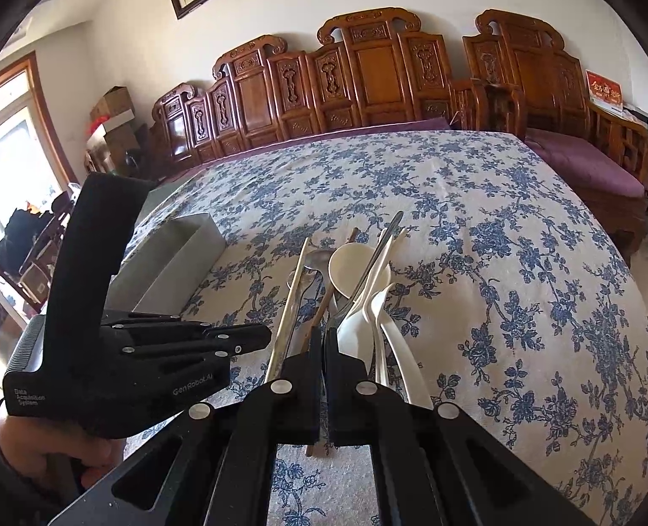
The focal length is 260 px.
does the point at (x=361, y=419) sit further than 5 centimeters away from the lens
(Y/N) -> Y
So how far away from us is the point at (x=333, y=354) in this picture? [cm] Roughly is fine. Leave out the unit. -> 10
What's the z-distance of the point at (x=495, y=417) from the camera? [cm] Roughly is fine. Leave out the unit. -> 12
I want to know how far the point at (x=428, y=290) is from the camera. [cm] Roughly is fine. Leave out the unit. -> 22
